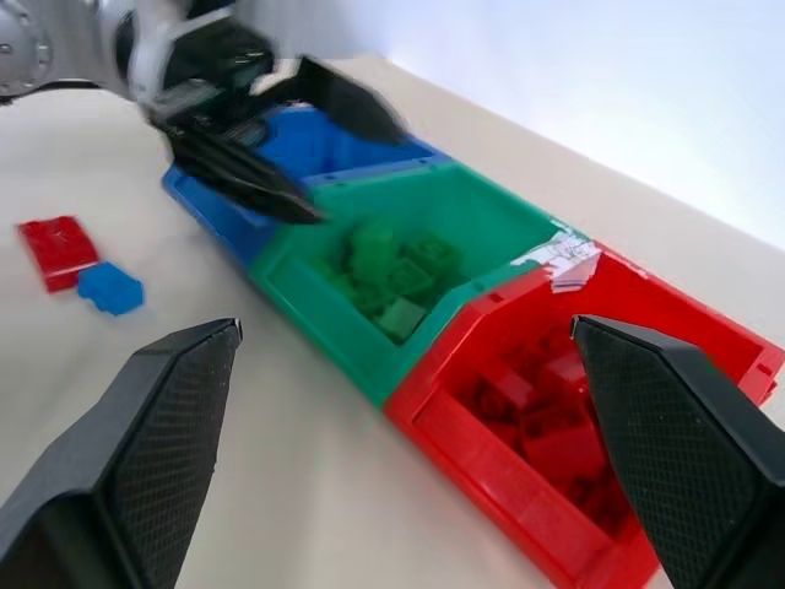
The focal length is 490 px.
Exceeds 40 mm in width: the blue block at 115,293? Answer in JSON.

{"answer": false}

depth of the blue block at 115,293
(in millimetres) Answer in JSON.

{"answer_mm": 274}

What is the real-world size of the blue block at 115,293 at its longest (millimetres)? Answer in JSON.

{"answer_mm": 38}

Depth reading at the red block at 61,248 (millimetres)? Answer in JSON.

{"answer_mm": 292}

